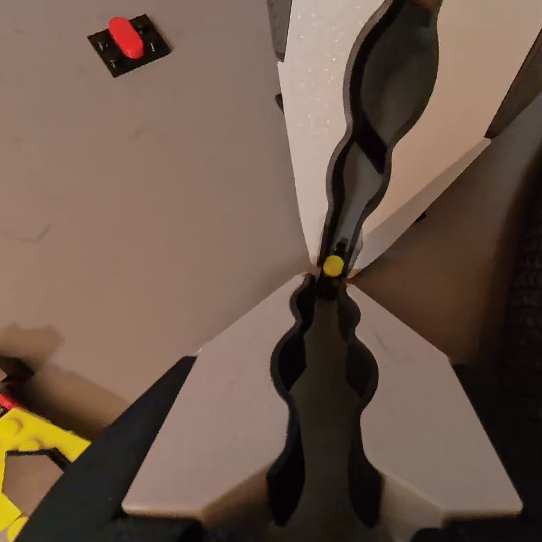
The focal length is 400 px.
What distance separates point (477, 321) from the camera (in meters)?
0.152

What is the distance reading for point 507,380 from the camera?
0.383 feet

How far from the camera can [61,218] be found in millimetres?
159

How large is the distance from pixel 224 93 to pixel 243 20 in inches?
1.36

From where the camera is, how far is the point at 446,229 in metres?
0.163

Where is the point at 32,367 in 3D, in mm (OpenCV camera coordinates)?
(-75, 34, 143)

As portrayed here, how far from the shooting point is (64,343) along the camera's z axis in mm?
146

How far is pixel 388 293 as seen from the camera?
0.154 metres

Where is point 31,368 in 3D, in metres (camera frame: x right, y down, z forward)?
(-0.075, 0.034, 0.143)

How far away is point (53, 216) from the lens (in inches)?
6.25

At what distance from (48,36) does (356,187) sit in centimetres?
12.7

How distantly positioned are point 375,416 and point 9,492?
106mm

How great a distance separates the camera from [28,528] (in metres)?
0.063

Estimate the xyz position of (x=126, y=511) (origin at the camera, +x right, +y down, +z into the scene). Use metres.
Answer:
(-0.022, 0.039, 0.064)

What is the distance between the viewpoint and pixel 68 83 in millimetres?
174

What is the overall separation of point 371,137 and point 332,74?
0.059 metres
